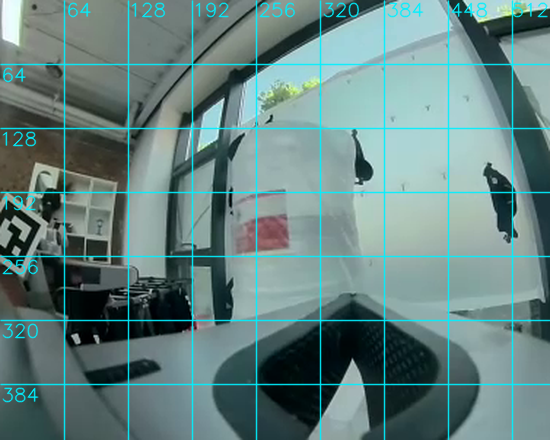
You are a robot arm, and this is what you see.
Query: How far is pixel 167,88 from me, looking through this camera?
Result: 224.1 centimetres from the camera.
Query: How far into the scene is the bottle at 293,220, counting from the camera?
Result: About 36.0 centimetres.
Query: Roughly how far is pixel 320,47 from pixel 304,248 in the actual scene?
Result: ~152.3 centimetres
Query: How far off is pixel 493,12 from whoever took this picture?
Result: It's 40.8 centimetres away.
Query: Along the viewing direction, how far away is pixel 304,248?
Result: About 35.0 centimetres.
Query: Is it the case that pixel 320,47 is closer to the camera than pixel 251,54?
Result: yes
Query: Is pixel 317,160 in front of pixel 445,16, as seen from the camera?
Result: yes
